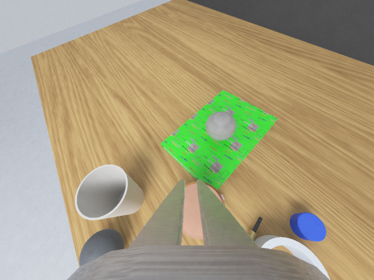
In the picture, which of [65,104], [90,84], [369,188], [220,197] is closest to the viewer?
[220,197]

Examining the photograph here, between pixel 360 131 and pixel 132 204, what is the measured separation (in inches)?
21.30

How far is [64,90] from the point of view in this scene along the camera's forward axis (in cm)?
55.1

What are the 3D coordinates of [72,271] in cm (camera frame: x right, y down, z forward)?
(-74.7, 85.7, 92.3)

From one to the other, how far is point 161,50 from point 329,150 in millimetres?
679

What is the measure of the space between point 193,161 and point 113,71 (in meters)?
0.528

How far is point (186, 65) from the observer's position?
551 mm

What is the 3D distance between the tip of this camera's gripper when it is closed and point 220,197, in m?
0.080

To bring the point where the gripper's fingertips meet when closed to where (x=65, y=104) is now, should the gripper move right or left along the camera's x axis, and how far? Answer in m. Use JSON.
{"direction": "left", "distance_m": 0.438}

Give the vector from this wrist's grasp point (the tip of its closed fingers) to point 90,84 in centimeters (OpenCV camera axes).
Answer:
(-38.2, -26.3, 41.0)

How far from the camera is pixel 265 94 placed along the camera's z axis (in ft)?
1.427

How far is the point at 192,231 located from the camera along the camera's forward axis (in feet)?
0.601

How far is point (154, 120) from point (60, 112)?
13.65 inches

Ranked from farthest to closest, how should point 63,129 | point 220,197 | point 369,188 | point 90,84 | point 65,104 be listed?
point 90,84 → point 65,104 → point 63,129 → point 369,188 → point 220,197

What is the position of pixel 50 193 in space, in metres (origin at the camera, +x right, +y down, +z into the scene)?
(-1.153, 0.459, 1.205)

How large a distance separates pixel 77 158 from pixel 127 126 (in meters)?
0.156

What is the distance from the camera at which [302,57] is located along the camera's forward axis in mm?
506

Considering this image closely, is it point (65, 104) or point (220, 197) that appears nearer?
point (220, 197)

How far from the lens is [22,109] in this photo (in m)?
1.818

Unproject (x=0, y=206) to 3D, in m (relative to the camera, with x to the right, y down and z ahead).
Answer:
(-1.570, 0.563, 1.194)

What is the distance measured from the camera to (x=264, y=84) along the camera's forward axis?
1.499 feet

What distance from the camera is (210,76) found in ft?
1.652

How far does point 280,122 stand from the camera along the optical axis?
1.245 feet

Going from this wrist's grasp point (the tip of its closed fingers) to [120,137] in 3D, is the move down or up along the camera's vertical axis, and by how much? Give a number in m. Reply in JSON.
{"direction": "up", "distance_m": 0.052}

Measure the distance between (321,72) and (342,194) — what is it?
0.394m

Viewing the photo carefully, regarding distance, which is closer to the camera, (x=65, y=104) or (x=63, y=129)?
(x=63, y=129)

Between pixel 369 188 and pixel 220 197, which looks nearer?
pixel 220 197
